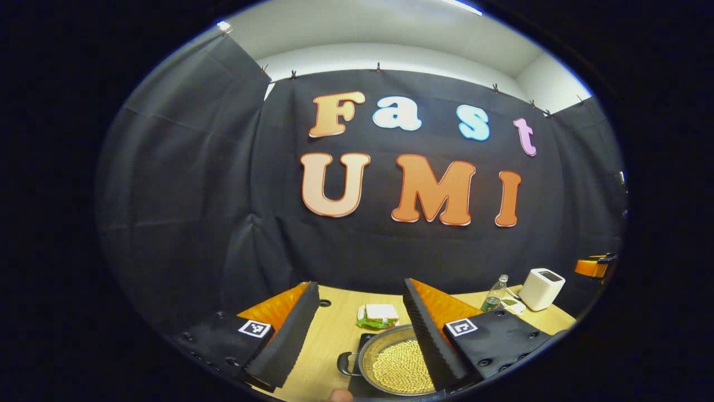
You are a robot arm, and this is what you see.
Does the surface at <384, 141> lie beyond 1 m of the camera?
No
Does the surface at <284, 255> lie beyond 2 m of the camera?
No
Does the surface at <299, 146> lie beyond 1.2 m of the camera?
No
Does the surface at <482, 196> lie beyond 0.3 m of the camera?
Yes
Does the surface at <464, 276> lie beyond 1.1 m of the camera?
No
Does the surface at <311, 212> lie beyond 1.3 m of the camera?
No
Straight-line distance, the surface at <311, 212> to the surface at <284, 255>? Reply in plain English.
As the crow flies, the surface at <311, 212> to the surface at <284, 255> is 0.304 m.
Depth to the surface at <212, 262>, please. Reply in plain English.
The surface at <212, 262> sits 0.496 m from the camera.
